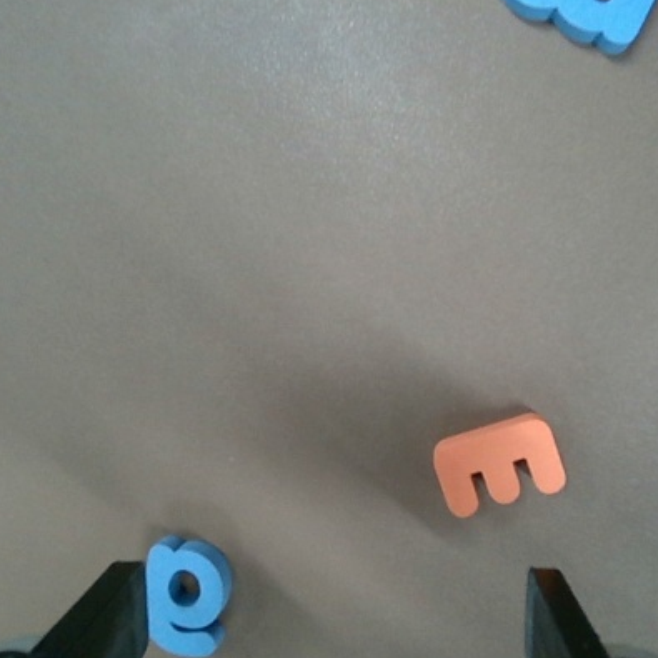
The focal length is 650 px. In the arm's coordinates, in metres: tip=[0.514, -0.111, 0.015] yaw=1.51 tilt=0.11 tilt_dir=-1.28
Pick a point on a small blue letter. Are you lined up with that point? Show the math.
Small blue letter: at (563, 0)
Going straight down, the gripper lands at: (350, 559)
Offset right in the image ≈ 0.056 m
Offset up in the image ≈ 0.146 m
Image right, in the arm's axes = (cos(yaw), sin(yaw)) = (cos(1.51), sin(1.51)) = (0.061, 0.998)
Image up, in the arm's axes = (-sin(yaw), cos(yaw)) = (-0.998, 0.061)
Move = offset right · image right + offset up · image up = 0.056 · (0.061, 0.998) + 0.146 · (-0.998, 0.061) = (-0.142, 0.065) m
New position = tip + move = (0.514, -0.111) + (-0.142, 0.065) = (0.372, -0.046) m
Length of the move = √((-0.142)² + 0.065²) = 0.156 m
Lined up (within 0.02 m)? 0.156 ≥ 0.02, so no
